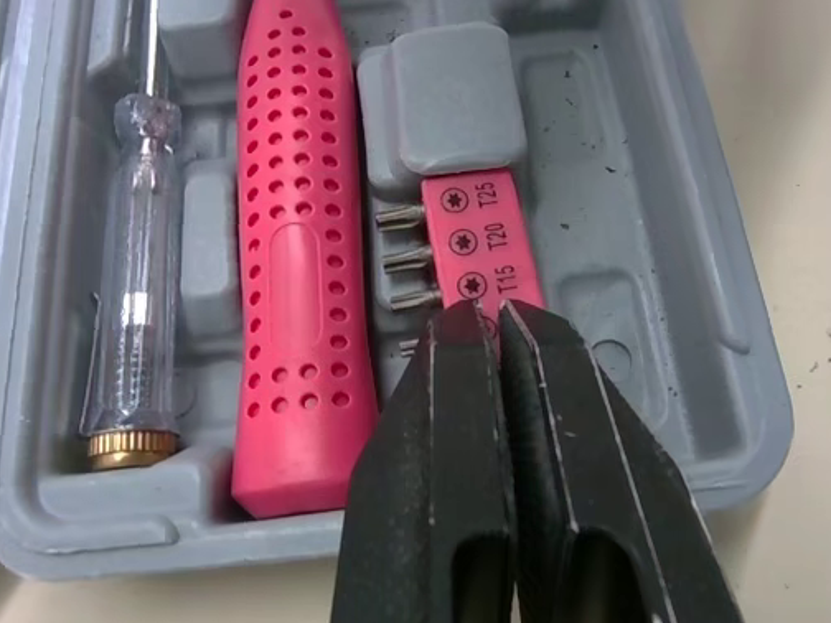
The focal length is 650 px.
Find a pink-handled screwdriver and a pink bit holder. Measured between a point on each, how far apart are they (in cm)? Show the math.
Pink-handled screwdriver: pixel (300, 238), depth ~ 11.1 cm
Pink bit holder: pixel (480, 231), depth ~ 11.2 cm
Difference in the image plane ~ 3.1 cm
Depth difference = 11.2 - 11.1 = 0.1 cm
Distance = sqrt(difference in the image plane**2 + depth difference**2) = sqrt(3.1**2 + 0.1**2) = 3.1 cm
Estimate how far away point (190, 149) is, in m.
0.13
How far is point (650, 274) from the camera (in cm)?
11.9
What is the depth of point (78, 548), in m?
0.09
